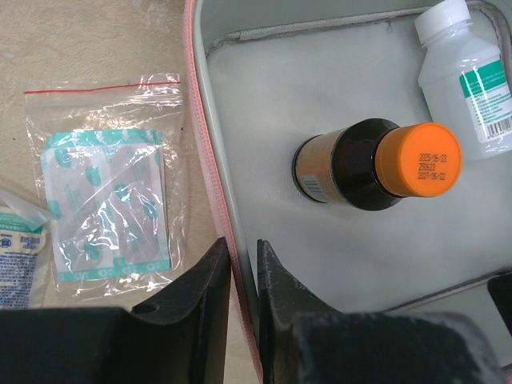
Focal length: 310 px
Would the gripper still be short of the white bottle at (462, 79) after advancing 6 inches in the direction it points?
nope
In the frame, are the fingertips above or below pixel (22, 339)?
In the frame, the fingertips are above pixel (22, 339).
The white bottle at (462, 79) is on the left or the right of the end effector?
Right, judging by the image.
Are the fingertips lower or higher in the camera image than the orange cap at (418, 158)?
In the camera image, the fingertips appear lower than the orange cap at (418, 158).
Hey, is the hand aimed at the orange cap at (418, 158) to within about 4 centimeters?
nope
